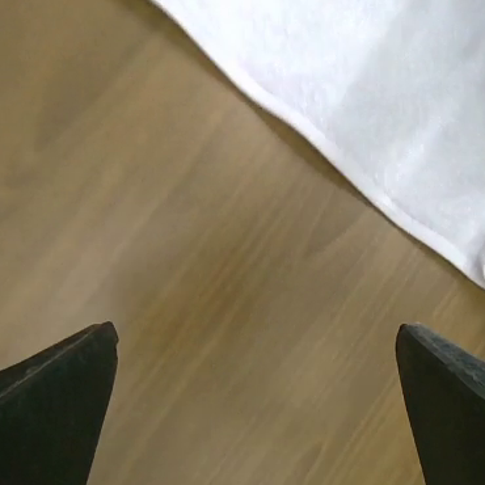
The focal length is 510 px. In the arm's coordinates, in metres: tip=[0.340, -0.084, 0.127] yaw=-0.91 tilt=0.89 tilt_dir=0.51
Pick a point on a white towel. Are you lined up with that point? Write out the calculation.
White towel: pixel (463, 87)
Where the gripper would land if lowered straight down: (223, 304)
Error right in the image ≈ 0.138 m
Error up in the image ≈ 0.122 m
Image right, in the arm's axes = (cos(yaw), sin(yaw)) = (cos(-0.91), sin(-0.91)) = (0.614, -0.790)
Image up, in the arm's axes = (-sin(yaw), cos(yaw)) = (0.790, 0.614)
Move = error right × image right + error up × image up = 0.138 × (0.614, -0.790) + 0.122 × (0.790, 0.614) = (0.181, -0.034) m
Goal = tip + move = (0.340, -0.084) + (0.181, -0.034) = (0.521, -0.118) m
Length of the move = √(0.181² + (-0.034)²) = 0.184 m
Lined up (within 0.02 m)? 0.184 ≥ 0.02, so no
